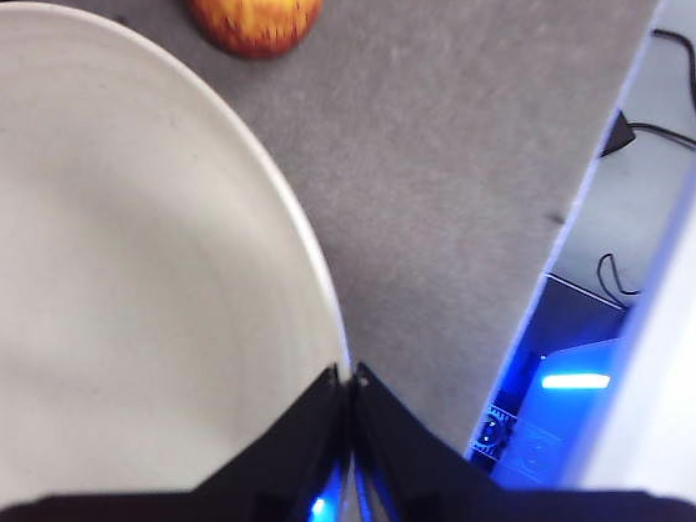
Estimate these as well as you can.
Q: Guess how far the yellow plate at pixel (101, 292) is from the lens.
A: The depth is 0.18 m.
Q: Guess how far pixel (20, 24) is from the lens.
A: The depth is 0.15 m.
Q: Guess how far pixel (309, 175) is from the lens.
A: The depth is 0.29 m.
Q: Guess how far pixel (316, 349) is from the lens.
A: The depth is 0.15 m.
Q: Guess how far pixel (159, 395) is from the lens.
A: The depth is 0.17 m.
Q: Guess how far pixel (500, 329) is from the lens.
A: The depth is 0.27 m.
